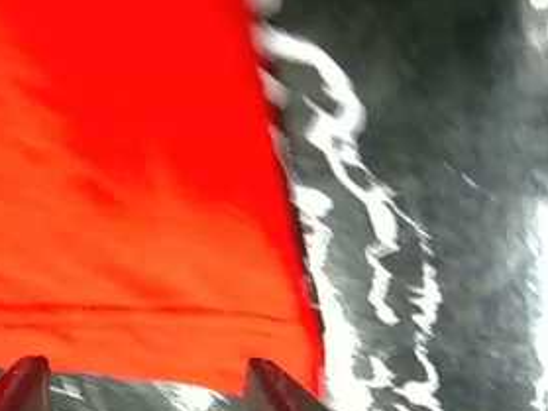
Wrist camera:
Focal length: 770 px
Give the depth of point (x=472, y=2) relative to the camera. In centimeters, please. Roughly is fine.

14

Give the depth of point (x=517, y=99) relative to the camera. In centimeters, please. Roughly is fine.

15

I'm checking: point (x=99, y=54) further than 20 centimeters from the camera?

No

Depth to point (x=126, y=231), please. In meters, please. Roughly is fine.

0.19

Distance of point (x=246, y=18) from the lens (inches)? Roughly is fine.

6

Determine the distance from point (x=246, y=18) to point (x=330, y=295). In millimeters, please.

74

